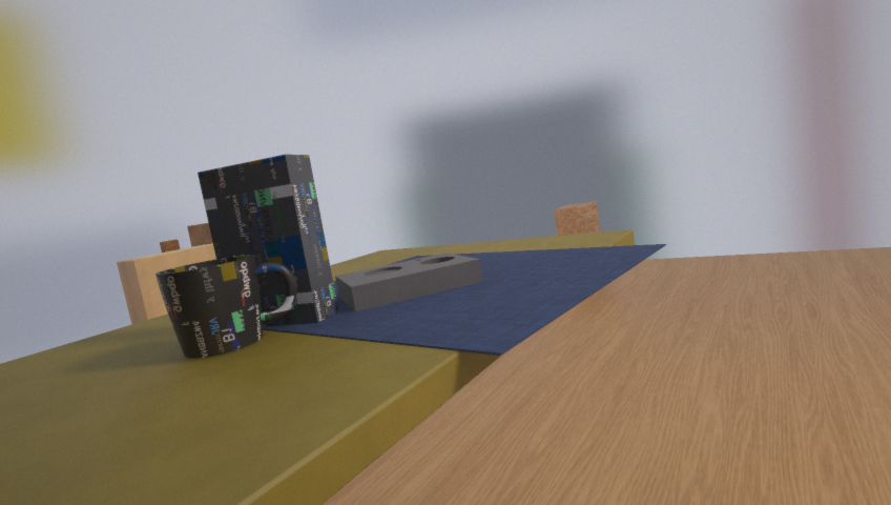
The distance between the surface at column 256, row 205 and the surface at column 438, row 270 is 20.8 cm.
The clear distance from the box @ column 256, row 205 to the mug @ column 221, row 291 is 1.2 cm.
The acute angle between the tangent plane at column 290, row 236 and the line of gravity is 0 degrees.
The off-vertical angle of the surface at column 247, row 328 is 7 degrees.
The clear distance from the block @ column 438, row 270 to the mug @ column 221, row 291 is 6.1 cm.
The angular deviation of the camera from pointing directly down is 83 degrees.
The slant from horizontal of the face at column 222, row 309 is 84 degrees.
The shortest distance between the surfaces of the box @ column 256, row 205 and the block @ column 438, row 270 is 1.5 cm.
